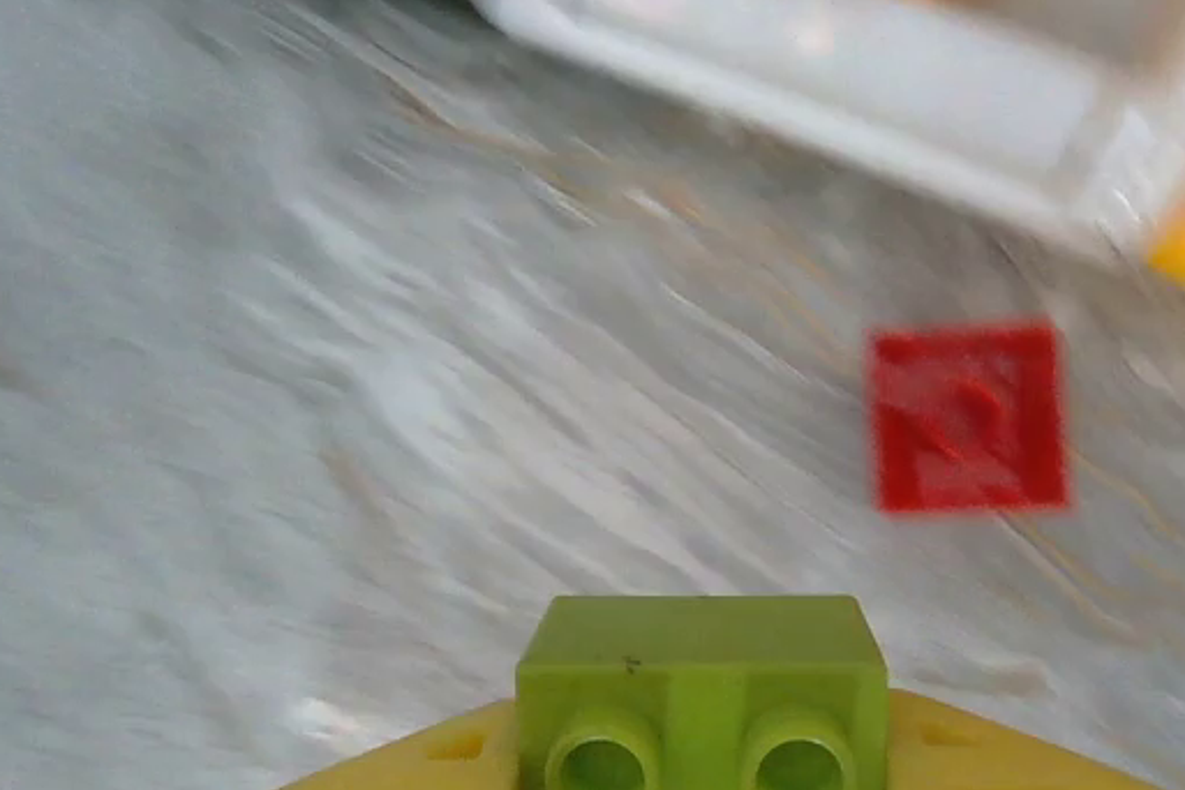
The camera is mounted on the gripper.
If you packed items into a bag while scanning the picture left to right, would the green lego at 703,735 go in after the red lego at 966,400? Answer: No.
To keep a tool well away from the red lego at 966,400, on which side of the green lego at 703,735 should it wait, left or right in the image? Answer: Left.
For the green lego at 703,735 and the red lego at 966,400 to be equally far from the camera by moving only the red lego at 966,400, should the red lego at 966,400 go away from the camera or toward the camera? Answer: Toward the camera.
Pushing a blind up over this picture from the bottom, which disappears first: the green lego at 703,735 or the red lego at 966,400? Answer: The green lego.
